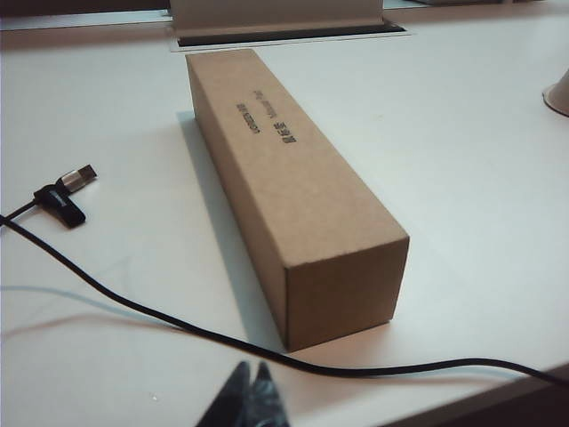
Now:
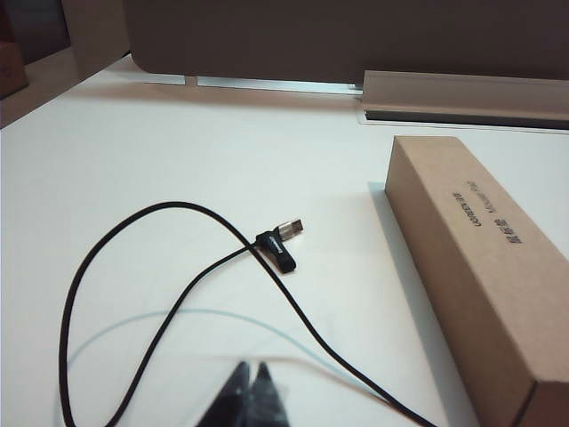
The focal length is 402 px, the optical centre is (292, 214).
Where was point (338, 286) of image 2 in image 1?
[137, 227]
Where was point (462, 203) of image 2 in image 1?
[245, 113]
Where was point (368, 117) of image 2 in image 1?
[181, 44]
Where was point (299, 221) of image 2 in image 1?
[88, 166]
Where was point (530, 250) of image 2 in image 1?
[302, 146]
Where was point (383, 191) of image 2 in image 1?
[194, 119]
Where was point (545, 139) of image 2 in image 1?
[356, 45]
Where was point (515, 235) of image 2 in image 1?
[291, 135]
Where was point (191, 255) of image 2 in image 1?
out of view
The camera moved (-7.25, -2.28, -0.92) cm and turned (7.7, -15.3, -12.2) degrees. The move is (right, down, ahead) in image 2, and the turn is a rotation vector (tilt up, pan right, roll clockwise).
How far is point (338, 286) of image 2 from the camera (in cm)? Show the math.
Same point in image 1: (137, 227)
Lens distortion: small
With the camera's turn undone = (137, 227) rotated by (-7.7, 15.3, 12.2) degrees = (245, 259)
Parallax in x = 245 - 338 = -93 px
Pixels from centre = 245 - 292 = -47 px
Depth = (focal length * move right - pixels from centre * move ahead) / parallax = (402 * (-7.25) - (-47) * (-0.92)) / (-93) = (-2914.5 - 43.24) / (-93) = -2957.74 / (-93) = 31.8 cm
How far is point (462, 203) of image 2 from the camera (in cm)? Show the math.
Same point in image 1: (245, 113)
Lens distortion: small
With the camera's turn undone = (245, 113) rotated by (-7.7, 15.3, 12.2) degrees = (369, 172)
Parallax in x = 369 - 462 = -93 px
Pixels from centre = 369 - 292 = 77 px
Depth = (focal length * move right - pixels from centre * move ahead) / parallax = (402 * (-7.25) - 77 * (-0.92)) / (-93) = (-2914.5 - (-70.84)) / (-93) = -2843.66 / (-93) = 30.6 cm
